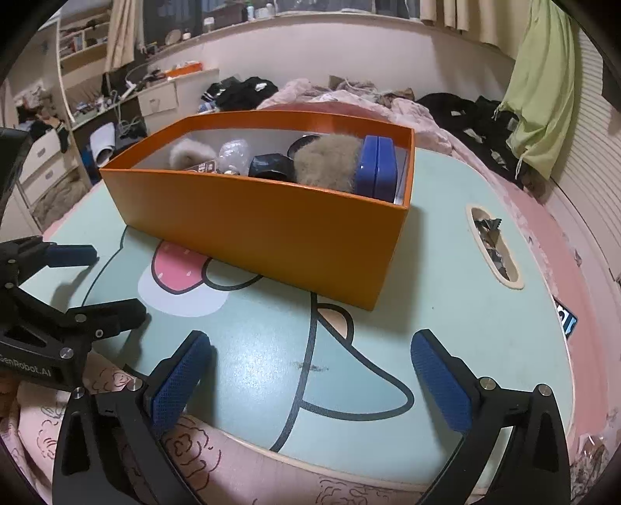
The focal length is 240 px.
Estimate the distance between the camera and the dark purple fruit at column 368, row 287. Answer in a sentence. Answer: There isn't a dark purple fruit in this view.
Find the depth of the blue hard case. Tell me briefly. Answer: Depth: 10.3 centimetres.
Estimate the camera's range to pixel column 441, row 436. Tell me briefly. Answer: Looks like 7.8 centimetres.
Give a pixel on the orange box, and its distance along the optical axis in centimeters. Answer: column 272, row 229, 11.1 centimetres
Any mint cartoon table in view? Return a boolean. Answer: true
Distance, the fur pompom at column 326, row 163 to pixel column 350, row 201? Tell me briefly. Answer: 6.4 centimetres
how far pixel column 475, row 319 from pixel column 182, row 382
Tell me briefly. Answer: Around 15.6 centimetres, point to point.
